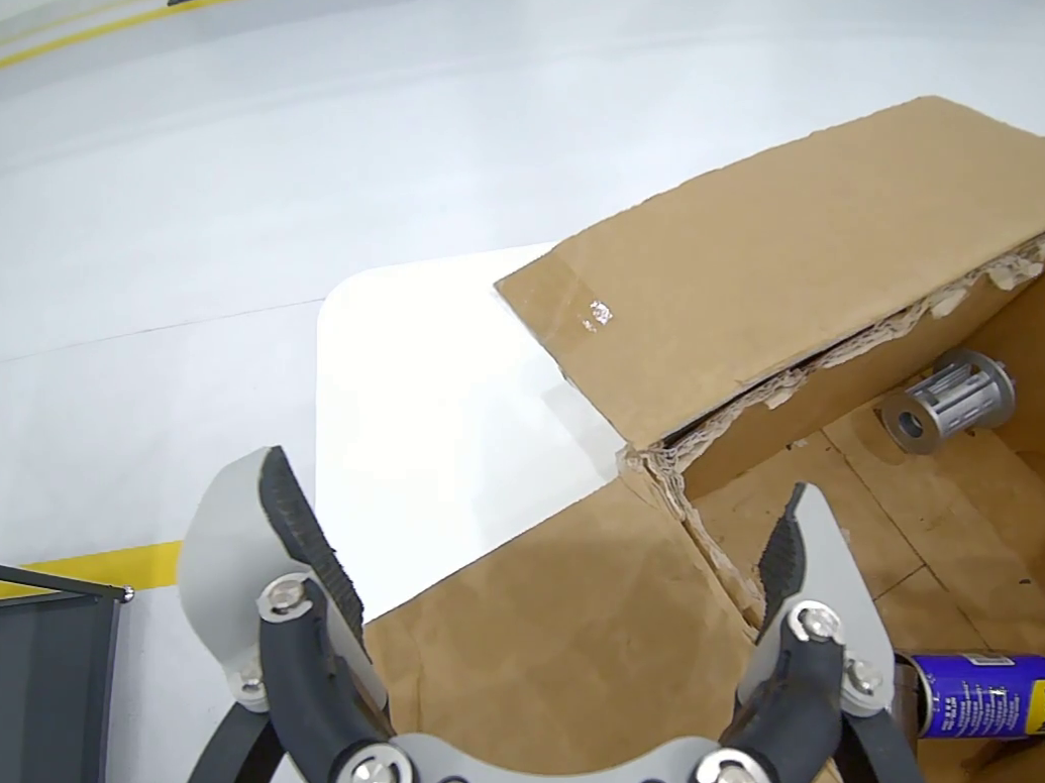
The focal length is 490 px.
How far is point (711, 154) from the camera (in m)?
1.393
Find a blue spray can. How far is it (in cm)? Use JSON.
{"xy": [991, 693], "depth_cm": 23.1}
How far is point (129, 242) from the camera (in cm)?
134.9
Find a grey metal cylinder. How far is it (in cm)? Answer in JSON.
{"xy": [952, 406], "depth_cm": 28.9}
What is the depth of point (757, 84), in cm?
150.1
